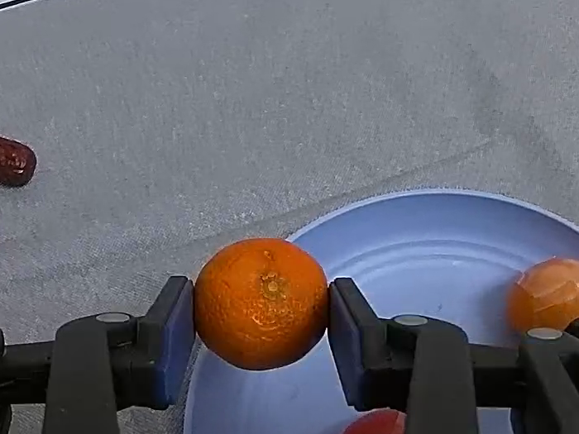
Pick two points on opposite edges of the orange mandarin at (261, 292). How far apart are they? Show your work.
Real size ≈ 3.4 cm
Opposite edges: (261, 237), (261, 371)
Size in pixels = 371 − 237 = 134 px
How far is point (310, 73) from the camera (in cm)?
33.3
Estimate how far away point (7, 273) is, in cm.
25.3
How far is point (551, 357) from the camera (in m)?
0.087
